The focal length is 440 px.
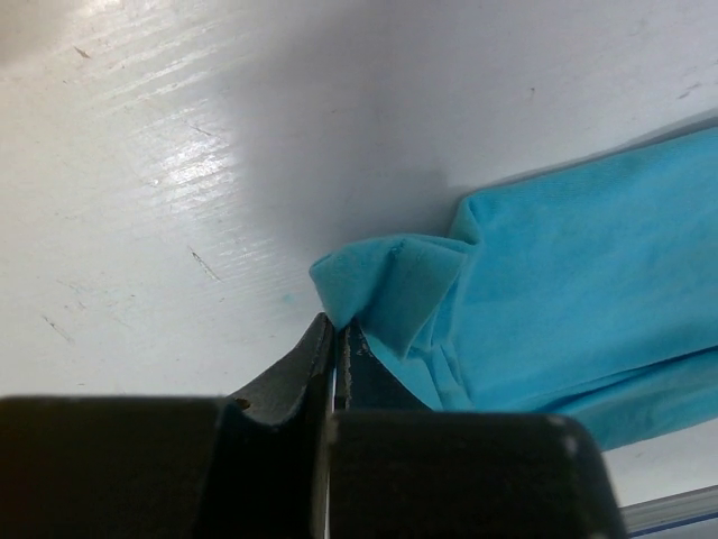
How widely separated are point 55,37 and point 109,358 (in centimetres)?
12.2

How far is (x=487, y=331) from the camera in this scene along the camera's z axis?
7.62 inches

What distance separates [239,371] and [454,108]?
0.456ft

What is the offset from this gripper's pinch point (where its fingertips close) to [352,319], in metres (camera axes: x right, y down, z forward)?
(0.004, -0.003, -0.013)

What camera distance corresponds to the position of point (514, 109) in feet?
0.421

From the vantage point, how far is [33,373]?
17.8 centimetres

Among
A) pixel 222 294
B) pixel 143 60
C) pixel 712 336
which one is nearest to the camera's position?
pixel 143 60

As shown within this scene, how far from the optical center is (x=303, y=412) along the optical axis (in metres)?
0.071

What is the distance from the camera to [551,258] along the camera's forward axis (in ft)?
0.549

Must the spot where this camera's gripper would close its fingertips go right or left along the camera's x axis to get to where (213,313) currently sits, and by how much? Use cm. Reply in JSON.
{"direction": "left", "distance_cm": 4.9}

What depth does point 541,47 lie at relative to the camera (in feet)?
0.386

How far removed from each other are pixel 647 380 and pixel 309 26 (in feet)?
0.771

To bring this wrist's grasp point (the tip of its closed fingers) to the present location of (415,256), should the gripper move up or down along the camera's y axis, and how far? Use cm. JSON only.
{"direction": "up", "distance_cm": 2.3}

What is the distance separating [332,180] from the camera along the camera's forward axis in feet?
0.449

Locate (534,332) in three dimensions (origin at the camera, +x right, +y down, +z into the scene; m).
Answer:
(0.080, 0.027, 0.197)

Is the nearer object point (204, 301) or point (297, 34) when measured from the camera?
point (297, 34)

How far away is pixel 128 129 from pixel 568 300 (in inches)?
6.81

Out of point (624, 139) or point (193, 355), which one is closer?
point (624, 139)

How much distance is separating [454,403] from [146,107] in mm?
185

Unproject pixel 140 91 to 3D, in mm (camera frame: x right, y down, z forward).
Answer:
(-56, -47, 113)

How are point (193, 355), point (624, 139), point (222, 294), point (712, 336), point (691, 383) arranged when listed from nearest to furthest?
point (624, 139) < point (222, 294) < point (193, 355) < point (712, 336) < point (691, 383)

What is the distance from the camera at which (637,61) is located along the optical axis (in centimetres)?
12.3

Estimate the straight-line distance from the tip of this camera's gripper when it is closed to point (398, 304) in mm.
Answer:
21

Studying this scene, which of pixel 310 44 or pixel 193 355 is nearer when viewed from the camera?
pixel 310 44

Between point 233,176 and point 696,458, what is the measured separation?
1.279 ft

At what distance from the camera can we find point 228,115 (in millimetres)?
120

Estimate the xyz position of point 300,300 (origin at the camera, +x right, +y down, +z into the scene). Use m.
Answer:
(-0.022, 0.011, 0.170)
